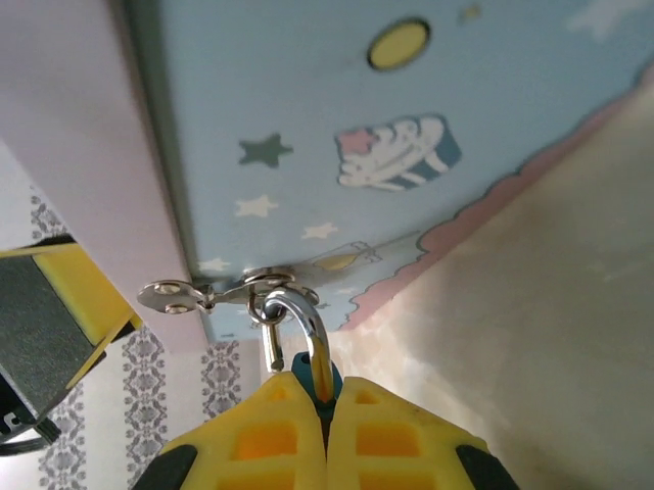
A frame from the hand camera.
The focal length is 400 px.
1 in — is the point at <234, 431> closer than that to the camera?
(A) Yes
(B) No
B
Tell me how far into the scene the padlock at <307, 370> sits, measured from the camera.
(A) 1.7 in
(B) 0.8 in
(C) 3.6 in
(D) 7.8 in
C
Identify whichever of the point at <577, 209> and the point at <347, 385> lies farther from the camera.
(A) the point at <577, 209>
(B) the point at <347, 385>
B
The pale blue cartoon tin box at <409, 123>: less than 4 in from camera?
(A) No
(B) Yes
B
Distance of the point at <307, 34> from the lens?
(A) 1.6 in
(B) 2.7 in
A
If I'm looking through this camera, how far away is the point at <107, 239>?
(A) 2.8 in
(B) 1.3 in
(C) 0.6 in
(D) 5.9 in
A
